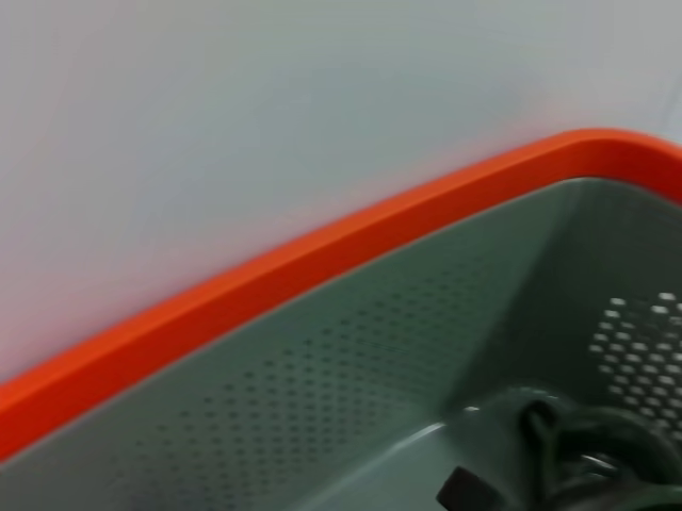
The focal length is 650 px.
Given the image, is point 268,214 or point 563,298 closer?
point 268,214

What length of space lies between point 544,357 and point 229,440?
212mm

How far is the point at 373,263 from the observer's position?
27.8cm

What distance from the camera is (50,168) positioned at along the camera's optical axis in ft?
0.634

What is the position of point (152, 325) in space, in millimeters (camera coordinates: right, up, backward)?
(-62, -23, -224)

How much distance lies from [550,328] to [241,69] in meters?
0.263

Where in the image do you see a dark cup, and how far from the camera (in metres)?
(587,458), 0.381 metres

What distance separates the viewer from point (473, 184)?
0.287 metres

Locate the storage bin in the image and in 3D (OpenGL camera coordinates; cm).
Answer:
(427, 351), at (5.1, -5.0, -35.5)

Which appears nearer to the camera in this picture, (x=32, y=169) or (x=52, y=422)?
(x=32, y=169)

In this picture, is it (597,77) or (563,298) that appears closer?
(597,77)

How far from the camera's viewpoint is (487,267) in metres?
0.334

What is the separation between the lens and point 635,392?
0.379 m

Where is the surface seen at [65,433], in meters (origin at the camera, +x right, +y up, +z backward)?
(-0.093, -0.060, -0.227)

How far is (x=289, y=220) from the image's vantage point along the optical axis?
10.06 inches

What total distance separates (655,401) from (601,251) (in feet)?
0.318

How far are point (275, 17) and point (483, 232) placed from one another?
0.154 metres

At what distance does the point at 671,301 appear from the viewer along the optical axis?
33.6 cm

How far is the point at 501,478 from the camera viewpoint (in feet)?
1.268
